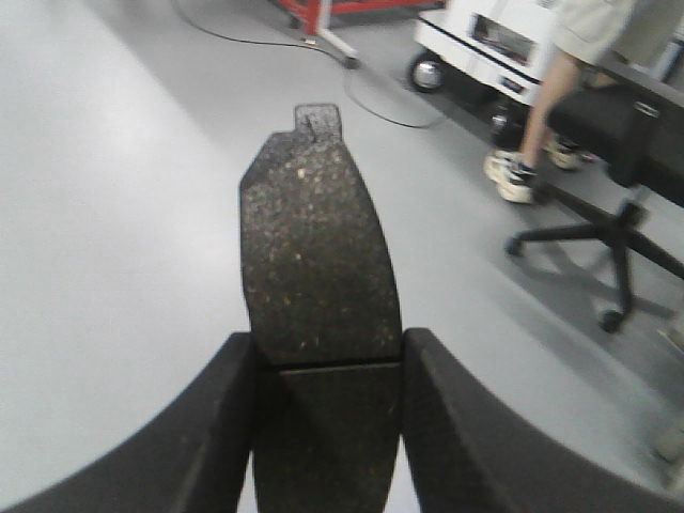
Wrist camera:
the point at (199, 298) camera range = 1.405 m
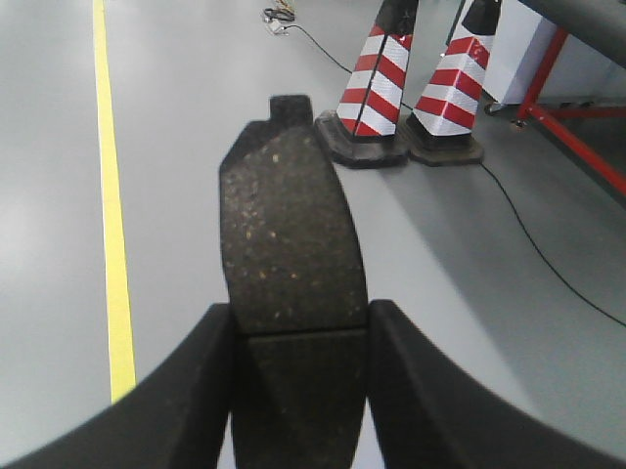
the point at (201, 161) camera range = 1.805 m
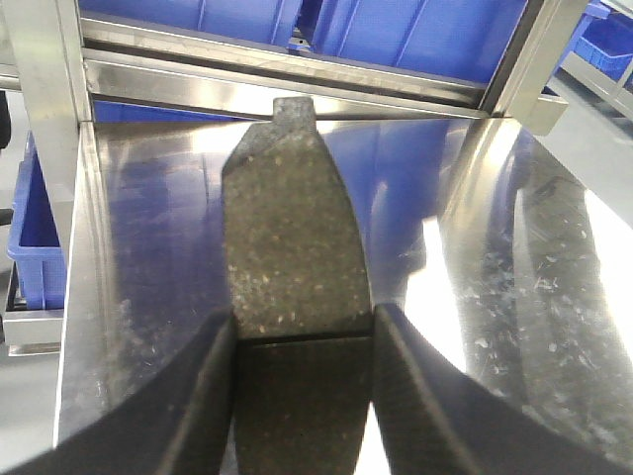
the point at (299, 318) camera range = 0.111 m
